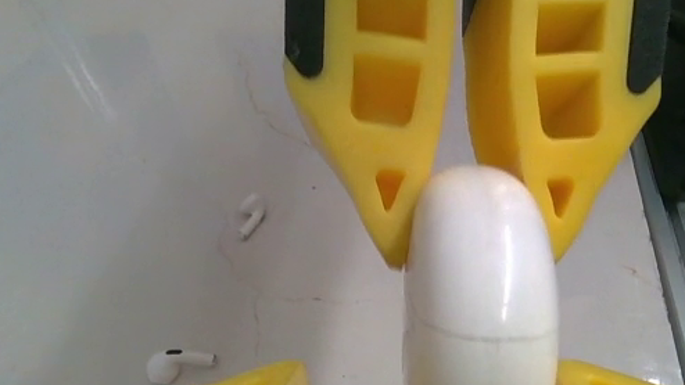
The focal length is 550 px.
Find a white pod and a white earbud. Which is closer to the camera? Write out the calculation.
White pod: pixel (480, 349), depth ~ 6.7 cm
White earbud: pixel (162, 367), depth ~ 28.2 cm
Comparison: 6.7 < 28.2
Answer: white pod
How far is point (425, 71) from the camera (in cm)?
8.5
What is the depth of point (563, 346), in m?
0.28
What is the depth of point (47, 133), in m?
0.43
